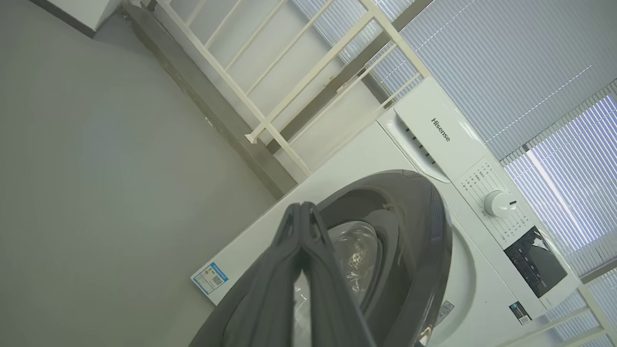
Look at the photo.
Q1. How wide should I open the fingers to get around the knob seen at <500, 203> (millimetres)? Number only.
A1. 63

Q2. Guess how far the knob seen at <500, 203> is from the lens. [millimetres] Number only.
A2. 442

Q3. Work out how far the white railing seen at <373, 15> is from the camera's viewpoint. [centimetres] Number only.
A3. 96.4

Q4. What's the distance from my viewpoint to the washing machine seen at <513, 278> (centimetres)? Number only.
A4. 47.8

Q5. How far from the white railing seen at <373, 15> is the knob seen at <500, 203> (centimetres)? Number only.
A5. 87.9

